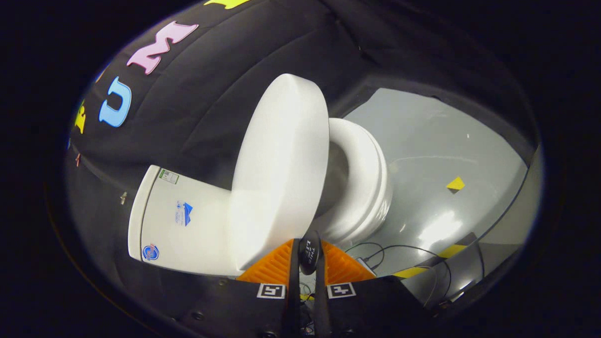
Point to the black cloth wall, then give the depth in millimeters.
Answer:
[207, 99], 590 millimeters

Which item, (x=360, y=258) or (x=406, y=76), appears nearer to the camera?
(x=360, y=258)

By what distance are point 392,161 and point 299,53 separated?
69.2 cm

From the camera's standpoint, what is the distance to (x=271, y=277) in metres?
0.078

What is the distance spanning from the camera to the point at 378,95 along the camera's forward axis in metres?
0.777

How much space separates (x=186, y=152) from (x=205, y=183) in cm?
43.0

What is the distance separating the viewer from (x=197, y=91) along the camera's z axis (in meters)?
0.538

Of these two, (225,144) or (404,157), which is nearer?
(404,157)

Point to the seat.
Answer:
[365, 185]

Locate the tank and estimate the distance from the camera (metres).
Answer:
(178, 219), 0.327 metres

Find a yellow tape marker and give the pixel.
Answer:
(455,184)

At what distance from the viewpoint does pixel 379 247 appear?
470 mm

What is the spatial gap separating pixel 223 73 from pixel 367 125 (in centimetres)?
74.3

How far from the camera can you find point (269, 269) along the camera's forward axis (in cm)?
8.7

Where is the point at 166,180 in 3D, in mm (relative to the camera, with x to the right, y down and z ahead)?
(-412, 33, 376)

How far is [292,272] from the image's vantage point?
0.278 feet

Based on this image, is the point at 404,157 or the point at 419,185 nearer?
the point at 419,185

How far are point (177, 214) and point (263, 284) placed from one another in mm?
422

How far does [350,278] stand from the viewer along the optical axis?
73 millimetres

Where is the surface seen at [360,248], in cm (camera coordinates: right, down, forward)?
(22.4, 34.3, 51.6)

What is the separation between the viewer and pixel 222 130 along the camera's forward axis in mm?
735
